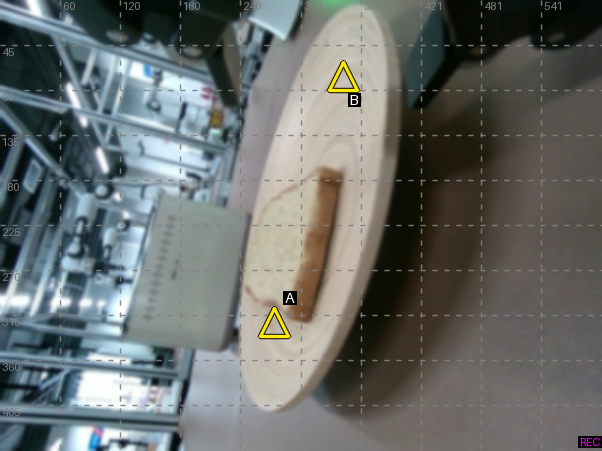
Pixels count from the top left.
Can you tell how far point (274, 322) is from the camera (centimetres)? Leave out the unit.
33.0

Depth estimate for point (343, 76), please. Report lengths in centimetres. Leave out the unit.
29.3

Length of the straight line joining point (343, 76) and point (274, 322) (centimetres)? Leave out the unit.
21.2

